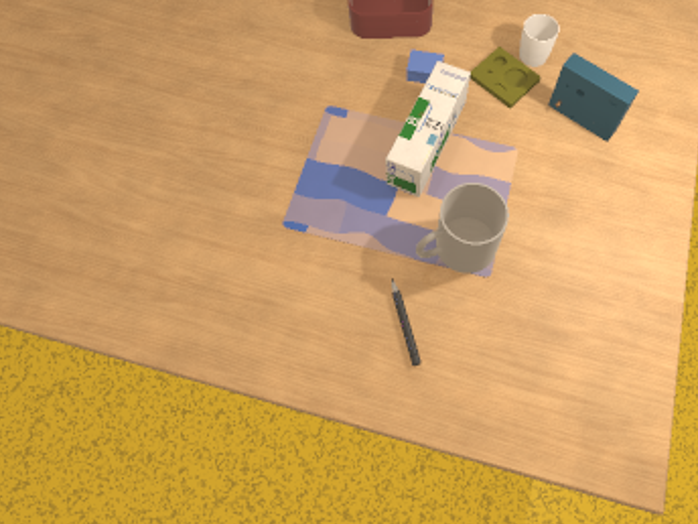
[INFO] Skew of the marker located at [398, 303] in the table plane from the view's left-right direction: 76 deg
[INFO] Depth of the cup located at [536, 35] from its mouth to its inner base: 0.062 m
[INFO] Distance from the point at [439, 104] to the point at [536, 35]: 0.246 m
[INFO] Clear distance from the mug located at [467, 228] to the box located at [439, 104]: 0.055 m
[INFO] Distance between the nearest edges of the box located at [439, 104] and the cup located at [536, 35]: 0.121 m
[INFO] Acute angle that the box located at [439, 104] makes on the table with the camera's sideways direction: 64 deg
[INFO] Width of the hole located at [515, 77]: 0.037 m
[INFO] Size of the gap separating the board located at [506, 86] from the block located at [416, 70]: 0.044 m
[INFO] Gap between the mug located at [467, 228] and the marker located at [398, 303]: 0.051 m
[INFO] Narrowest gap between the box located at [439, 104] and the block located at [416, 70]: 0.014 m
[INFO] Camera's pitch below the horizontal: 68 deg
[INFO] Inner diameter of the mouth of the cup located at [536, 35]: 0.052 m
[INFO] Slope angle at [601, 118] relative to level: 90 deg
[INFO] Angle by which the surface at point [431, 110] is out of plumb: 90 deg
